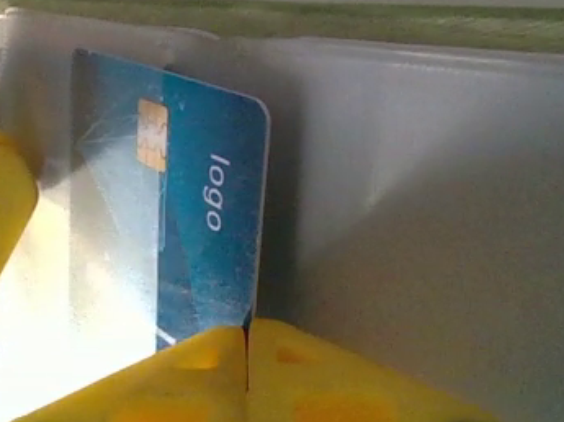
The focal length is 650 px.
### For the blue credit card at (198, 198), what's the left/right correction for the gripper in inches? Positive means right.
-0.3

### what is distance of the blue credit card at (198, 198) to the camera
(Unit: inches)
4.3

